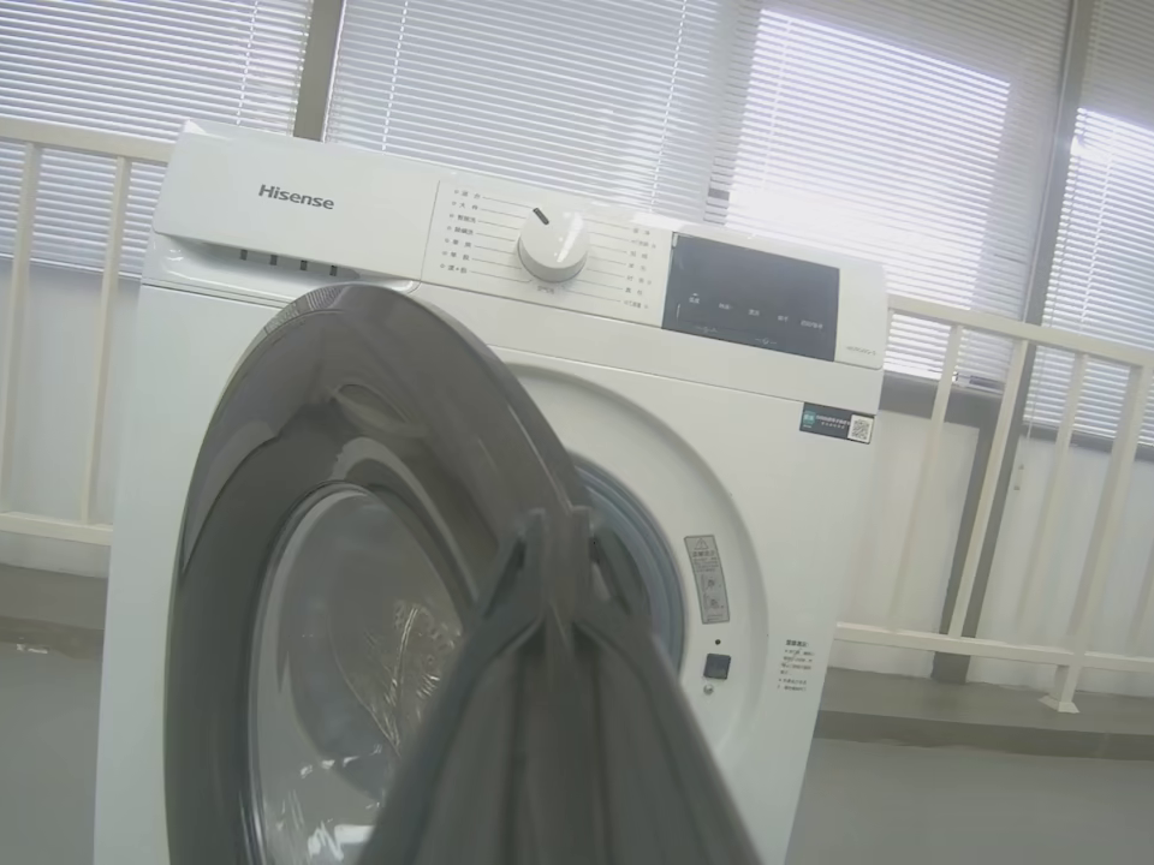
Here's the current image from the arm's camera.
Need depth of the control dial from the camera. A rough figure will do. 450 mm
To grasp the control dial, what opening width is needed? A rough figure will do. 52 mm
